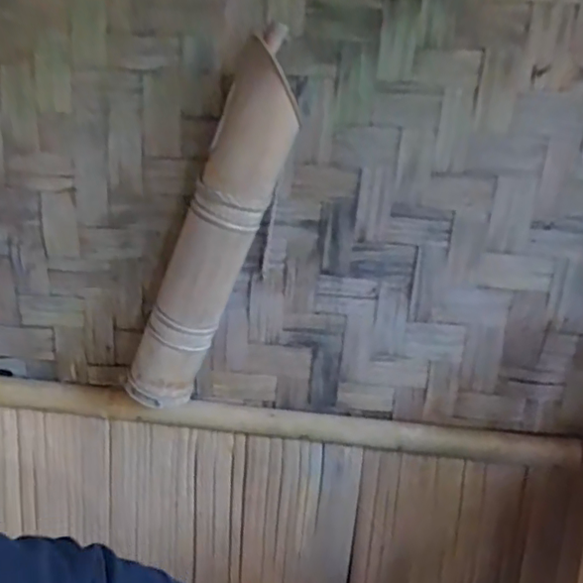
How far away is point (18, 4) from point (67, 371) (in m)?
0.45

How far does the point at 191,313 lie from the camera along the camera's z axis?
24.89 inches

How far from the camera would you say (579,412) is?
70.1 centimetres

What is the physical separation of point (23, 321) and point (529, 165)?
652 millimetres

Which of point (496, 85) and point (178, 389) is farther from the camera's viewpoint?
point (178, 389)

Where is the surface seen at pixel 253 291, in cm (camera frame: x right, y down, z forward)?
(-4.7, 0.1, 70.1)

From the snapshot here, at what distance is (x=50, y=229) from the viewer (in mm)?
702

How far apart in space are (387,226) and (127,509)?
0.52 meters

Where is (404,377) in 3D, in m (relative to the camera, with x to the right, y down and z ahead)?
(0.141, 0.107, 0.715)

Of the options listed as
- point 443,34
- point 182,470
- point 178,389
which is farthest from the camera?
point 182,470

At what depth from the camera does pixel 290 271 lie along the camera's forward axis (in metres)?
0.69

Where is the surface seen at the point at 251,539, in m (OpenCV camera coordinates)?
(-0.054, 0.334, 0.769)

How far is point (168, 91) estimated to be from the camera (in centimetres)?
65.2

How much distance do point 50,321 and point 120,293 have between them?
0.362 ft

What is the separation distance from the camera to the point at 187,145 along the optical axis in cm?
65.1

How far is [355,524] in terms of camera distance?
0.75 metres

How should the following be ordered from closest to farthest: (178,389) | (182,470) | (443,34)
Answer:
(443,34) → (178,389) → (182,470)

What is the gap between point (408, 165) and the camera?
631 mm

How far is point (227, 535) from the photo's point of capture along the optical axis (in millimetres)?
774

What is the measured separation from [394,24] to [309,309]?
0.33 m

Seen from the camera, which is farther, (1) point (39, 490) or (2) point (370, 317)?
(1) point (39, 490)

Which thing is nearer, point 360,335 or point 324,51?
point 324,51

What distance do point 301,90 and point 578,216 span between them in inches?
13.14
